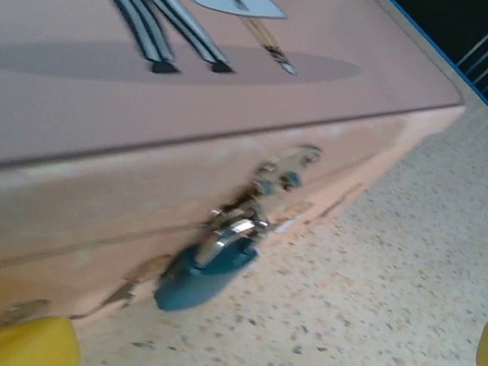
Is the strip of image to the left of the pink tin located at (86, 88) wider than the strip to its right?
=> no
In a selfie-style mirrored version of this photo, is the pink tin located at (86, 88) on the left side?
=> no
